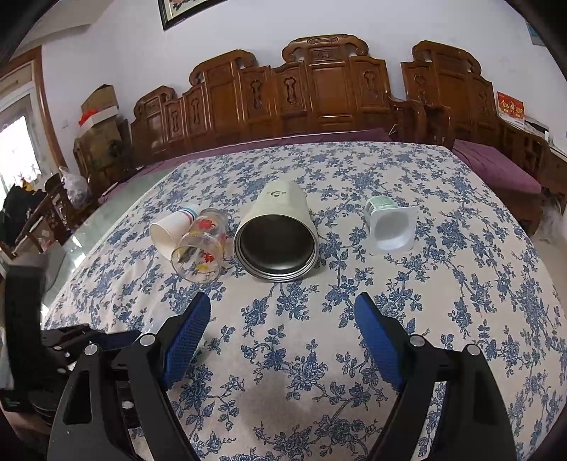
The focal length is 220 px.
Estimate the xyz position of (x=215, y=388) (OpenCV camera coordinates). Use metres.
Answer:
(-0.063, 0.141, 0.165)

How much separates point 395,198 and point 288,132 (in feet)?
3.491

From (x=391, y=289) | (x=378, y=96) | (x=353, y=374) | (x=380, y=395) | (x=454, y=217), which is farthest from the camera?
(x=378, y=96)

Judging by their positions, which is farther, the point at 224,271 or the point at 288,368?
the point at 224,271

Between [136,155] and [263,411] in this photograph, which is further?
[136,155]

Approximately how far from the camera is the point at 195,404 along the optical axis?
0.496 ft

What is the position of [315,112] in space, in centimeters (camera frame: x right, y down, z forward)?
(19.8, -74.5, 112.4)

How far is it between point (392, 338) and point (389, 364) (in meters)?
0.011

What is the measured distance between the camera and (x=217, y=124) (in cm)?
131.1

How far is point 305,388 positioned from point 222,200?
38.4cm

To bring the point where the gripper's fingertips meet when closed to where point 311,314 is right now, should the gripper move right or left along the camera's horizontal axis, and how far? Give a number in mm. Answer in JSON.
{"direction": "right", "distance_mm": 29}

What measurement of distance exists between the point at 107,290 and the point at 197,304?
1.098 feet

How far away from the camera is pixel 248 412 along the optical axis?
14.4cm

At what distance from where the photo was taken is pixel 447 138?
56.1cm

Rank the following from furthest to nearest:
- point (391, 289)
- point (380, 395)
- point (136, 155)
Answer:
point (136, 155) → point (391, 289) → point (380, 395)

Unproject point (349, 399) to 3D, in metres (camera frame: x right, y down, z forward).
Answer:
(0.056, 0.134, 0.140)

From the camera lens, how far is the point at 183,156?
1415mm

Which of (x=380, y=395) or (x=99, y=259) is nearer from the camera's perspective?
(x=380, y=395)

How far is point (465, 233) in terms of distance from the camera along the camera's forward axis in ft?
0.810

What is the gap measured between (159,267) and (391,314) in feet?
1.101

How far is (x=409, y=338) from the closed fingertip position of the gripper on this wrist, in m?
0.077

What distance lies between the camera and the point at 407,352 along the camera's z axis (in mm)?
67

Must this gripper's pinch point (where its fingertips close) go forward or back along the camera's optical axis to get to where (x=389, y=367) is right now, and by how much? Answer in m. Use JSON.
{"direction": "back", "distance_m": 0.062}

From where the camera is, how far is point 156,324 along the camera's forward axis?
23.0 cm

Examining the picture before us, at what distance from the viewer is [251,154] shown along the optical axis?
0.671 metres

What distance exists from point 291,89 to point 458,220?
1.221 m

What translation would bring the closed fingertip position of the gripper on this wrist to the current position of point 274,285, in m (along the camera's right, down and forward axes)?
(-0.010, 0.018, 0.124)
